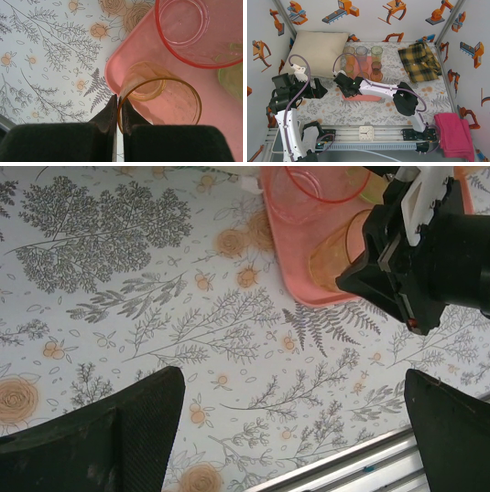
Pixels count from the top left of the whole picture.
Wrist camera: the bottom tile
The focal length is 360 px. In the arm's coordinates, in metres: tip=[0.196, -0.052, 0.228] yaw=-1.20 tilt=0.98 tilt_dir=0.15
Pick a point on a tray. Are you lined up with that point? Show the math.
Tray: at (283, 248)
Where the gripper would land if lowered straight down: (227, 364)
Gap right in the image ≈ 0.056 m
Gap up in the image ≈ 0.123 m
Image right, in the arm's axes = (cos(yaw), sin(yaw)) = (cos(-1.20), sin(-1.20)) = (0.362, -0.932)
Image up, in the arm's axes = (-sin(yaw), cos(yaw)) = (0.932, 0.362)
Move = gap right × image right + gap up × image up = 0.056 × (0.362, -0.932) + 0.123 × (0.932, 0.362) = (0.135, -0.008) m
New position = tip + move = (0.196, -0.052) + (0.135, -0.008) = (0.331, -0.060) m
Distance to move = √(0.135² + (-0.008)²) = 0.135 m
Lined up (within 0.02 m)? 0.135 ≥ 0.02, so no
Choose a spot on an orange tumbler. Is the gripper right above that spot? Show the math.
Orange tumbler: at (334, 257)
Where the gripper would land if lowered straight down: (227, 364)
Gap right in the image ≈ 0.099 m
Gap up in the image ≈ 0.106 m
Image right, in the arm's axes = (cos(yaw), sin(yaw)) = (cos(-1.20), sin(-1.20)) = (0.362, -0.932)
Image up, in the arm's axes = (-sin(yaw), cos(yaw)) = (0.932, 0.362)
Move = gap right × image right + gap up × image up = 0.099 × (0.362, -0.932) + 0.106 × (0.932, 0.362) = (0.135, -0.054) m
New position = tip + move = (0.196, -0.052) + (0.135, -0.054) = (0.331, -0.106) m
Distance to move = √(0.135² + (-0.054)²) = 0.145 m
Lined up (within 0.02 m)? 0.145 ≥ 0.02, so no
